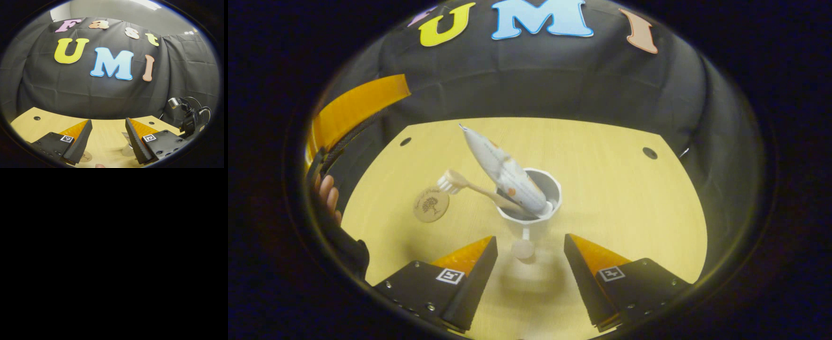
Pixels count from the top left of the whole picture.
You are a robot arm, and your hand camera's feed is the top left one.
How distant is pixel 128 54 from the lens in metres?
0.76

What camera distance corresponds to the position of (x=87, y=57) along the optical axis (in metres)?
0.67

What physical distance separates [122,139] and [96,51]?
33.76 inches

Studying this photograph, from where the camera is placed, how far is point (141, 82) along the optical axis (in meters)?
0.79

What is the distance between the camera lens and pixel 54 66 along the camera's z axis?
1.851 feet

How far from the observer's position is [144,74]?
0.79 m

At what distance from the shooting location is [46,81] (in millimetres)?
528

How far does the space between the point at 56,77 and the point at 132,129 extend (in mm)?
756

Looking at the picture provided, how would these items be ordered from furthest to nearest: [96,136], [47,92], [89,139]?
[47,92] → [96,136] → [89,139]

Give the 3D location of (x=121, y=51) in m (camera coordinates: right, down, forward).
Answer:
(0.105, -0.411, 0.749)

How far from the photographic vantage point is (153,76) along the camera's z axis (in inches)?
32.70

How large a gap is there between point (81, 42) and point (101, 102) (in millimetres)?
760

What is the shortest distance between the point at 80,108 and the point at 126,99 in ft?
1.55

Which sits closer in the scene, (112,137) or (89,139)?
(89,139)

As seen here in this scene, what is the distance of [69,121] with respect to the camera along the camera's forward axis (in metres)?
0.42

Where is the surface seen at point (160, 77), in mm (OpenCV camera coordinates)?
(666, -107, 856)

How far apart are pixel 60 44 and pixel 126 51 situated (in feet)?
2.50

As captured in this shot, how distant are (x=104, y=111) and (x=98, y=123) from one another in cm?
20.6

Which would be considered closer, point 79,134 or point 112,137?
point 79,134

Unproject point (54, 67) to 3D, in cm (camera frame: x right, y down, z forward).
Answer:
(-56.5, -19.0, 56.5)

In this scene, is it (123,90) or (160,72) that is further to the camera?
(160,72)

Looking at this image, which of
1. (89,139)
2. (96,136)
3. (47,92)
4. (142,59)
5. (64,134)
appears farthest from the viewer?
(142,59)

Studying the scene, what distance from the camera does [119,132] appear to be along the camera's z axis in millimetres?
398
